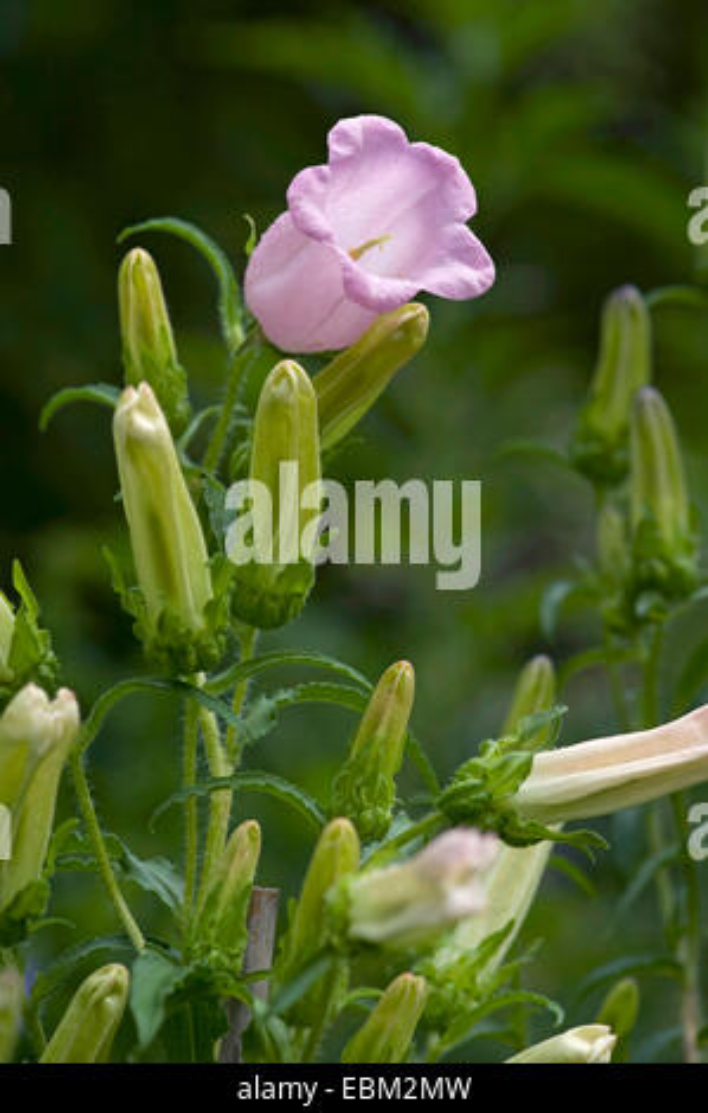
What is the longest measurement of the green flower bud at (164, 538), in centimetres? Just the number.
5.2

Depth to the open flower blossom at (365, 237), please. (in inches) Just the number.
21.4

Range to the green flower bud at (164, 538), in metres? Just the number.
0.507

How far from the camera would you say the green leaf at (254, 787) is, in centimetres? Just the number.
50.0

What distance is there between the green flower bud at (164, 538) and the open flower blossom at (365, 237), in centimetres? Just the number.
7.7

